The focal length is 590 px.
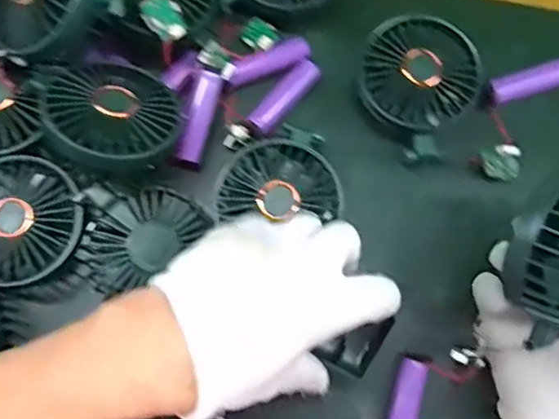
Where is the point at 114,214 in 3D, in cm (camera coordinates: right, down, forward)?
(-10.7, 0.3, 38.5)

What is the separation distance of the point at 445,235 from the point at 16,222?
0.30m

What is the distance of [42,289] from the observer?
1.388 ft

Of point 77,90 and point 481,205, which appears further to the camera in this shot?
point 481,205

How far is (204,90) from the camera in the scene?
16.71 inches

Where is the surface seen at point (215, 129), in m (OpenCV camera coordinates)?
(-0.047, -0.059, 0.431)

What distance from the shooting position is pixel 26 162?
1.318 ft

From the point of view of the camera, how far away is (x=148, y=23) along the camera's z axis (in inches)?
15.43

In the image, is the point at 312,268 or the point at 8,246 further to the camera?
the point at 8,246

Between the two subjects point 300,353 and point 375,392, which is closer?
point 300,353

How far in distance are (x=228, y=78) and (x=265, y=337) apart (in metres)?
0.22

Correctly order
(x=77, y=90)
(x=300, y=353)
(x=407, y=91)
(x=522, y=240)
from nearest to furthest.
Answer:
(x=300, y=353), (x=522, y=240), (x=77, y=90), (x=407, y=91)

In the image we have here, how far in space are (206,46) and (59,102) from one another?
0.381 feet

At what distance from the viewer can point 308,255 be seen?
0.31 meters

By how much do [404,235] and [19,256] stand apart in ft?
0.89

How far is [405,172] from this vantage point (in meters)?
0.46

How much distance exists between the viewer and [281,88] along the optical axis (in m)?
0.44

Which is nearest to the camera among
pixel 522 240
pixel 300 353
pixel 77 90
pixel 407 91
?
pixel 300 353

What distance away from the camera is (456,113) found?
16.23 inches

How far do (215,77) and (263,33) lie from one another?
5.4cm

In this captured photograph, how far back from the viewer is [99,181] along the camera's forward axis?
402mm

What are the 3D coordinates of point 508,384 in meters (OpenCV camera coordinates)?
(0.141, 0.107, 0.372)
